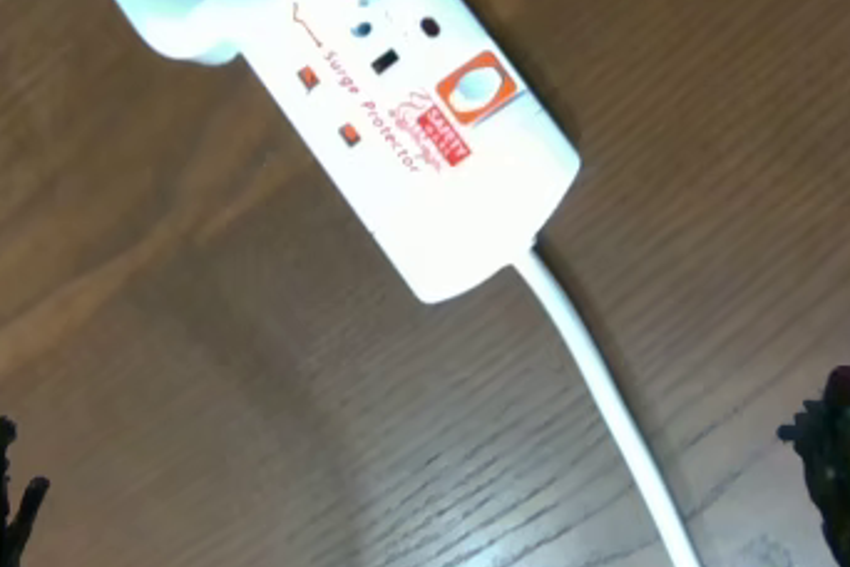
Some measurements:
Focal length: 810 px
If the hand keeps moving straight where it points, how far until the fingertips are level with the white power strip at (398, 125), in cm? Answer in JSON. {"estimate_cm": 16.0}
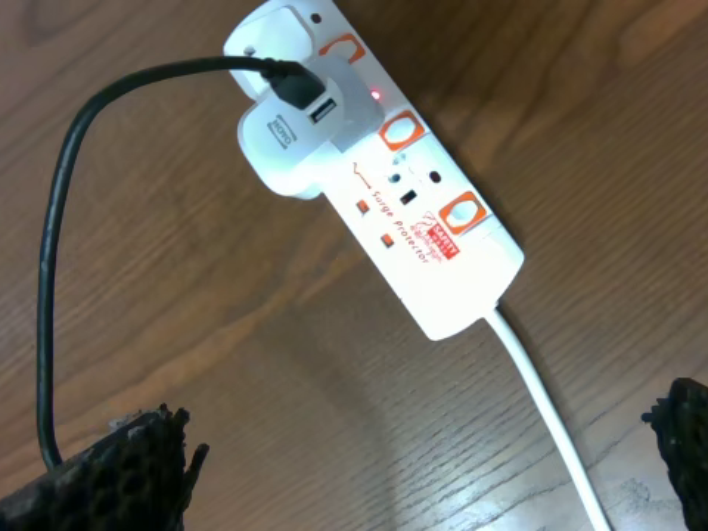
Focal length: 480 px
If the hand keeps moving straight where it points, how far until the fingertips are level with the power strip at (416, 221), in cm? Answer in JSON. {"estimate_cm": 16.3}
